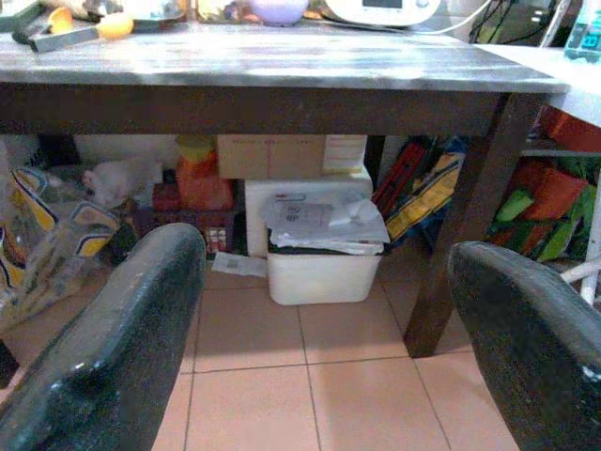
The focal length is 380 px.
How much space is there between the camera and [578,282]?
81.6cm

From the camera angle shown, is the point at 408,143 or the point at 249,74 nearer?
the point at 249,74

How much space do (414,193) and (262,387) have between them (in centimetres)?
63.1

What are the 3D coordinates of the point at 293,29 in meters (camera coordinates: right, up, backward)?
(-0.021, 0.389, -0.763)

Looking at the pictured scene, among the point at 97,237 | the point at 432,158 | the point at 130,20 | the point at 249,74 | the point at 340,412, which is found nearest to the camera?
the point at 249,74

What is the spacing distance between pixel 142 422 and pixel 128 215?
1149 mm

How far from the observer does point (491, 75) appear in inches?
21.15

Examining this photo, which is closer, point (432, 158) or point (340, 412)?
point (340, 412)

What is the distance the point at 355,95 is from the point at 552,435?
0.52 m

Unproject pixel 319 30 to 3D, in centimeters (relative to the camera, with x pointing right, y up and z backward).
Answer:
(3.1, 39.1, -77.2)

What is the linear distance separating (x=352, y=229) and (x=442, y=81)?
1.666 feet

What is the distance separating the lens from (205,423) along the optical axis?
2.692 feet

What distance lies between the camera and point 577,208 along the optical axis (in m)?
1.08

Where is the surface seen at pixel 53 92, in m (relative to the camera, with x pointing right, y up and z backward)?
(-0.320, 0.168, -0.487)

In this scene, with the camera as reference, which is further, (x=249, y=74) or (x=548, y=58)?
(x=548, y=58)

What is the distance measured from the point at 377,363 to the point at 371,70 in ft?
2.34

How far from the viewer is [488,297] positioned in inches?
3.32

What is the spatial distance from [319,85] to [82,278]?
923mm

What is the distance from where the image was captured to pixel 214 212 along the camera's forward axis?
3.717ft

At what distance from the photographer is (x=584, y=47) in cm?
69.0

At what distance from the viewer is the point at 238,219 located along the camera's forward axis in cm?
119.6

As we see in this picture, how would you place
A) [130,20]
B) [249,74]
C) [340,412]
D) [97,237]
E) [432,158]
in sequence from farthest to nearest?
1. [432,158]
2. [97,237]
3. [340,412]
4. [130,20]
5. [249,74]

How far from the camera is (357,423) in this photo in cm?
83.8
